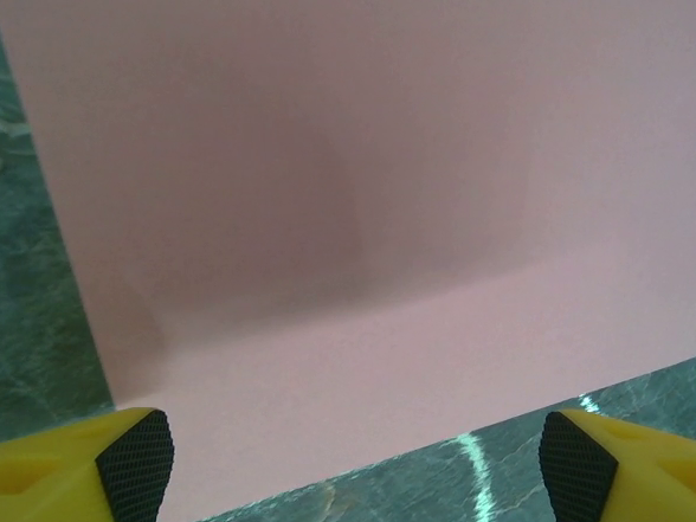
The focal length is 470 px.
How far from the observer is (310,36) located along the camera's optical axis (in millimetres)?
91

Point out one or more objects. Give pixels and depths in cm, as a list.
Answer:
- sheet [367,185]: 10.5 cm

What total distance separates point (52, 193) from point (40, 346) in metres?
0.03

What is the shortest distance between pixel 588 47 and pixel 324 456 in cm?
12.5

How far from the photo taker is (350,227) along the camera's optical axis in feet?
0.35

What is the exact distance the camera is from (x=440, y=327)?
12.5 cm

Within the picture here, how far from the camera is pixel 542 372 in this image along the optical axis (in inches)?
5.69

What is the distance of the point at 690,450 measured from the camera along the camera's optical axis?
0.07 m

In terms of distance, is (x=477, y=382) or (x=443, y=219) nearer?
(x=443, y=219)

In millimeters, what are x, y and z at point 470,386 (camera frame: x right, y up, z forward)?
(36, -37, 136)

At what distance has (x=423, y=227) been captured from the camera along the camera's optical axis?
0.11m

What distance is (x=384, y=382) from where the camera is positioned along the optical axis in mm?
125

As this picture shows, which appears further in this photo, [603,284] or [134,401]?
[603,284]

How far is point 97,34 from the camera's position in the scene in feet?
0.26

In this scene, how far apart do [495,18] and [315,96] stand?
0.04m

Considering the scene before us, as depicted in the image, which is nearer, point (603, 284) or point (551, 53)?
point (551, 53)

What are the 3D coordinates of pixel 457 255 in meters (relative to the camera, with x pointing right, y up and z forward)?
(0.028, 0.002, 0.119)

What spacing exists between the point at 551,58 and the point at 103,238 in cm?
10.7
